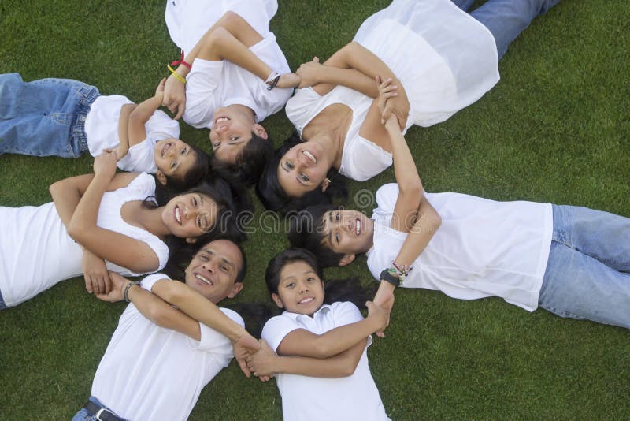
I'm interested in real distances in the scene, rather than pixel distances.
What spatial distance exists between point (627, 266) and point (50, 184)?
419 cm

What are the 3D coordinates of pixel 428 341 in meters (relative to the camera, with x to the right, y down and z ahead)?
(0.84, 0.97, 3.83)

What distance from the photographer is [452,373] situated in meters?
3.76

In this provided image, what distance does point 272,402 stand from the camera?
12.3ft

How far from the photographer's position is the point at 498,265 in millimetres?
3391

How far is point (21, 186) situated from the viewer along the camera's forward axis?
3959 mm

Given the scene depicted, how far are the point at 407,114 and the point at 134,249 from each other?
2.06 metres

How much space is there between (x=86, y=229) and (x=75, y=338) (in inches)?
39.5

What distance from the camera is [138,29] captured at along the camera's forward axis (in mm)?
4160

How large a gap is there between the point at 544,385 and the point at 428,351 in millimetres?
838

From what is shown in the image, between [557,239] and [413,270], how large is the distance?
37.7 inches

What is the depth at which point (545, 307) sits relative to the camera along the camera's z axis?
352cm

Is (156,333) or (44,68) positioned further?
(44,68)

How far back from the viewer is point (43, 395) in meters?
3.70

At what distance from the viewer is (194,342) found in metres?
3.29

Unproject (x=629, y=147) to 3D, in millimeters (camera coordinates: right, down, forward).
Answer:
(2380, -474, 3910)

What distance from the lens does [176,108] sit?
12.6 ft

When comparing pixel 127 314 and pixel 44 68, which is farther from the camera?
pixel 44 68

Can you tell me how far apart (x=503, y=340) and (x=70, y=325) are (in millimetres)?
3190

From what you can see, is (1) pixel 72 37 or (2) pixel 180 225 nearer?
(2) pixel 180 225

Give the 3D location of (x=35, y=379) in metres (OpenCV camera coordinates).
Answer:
(-2.01, 1.21, 3.71)
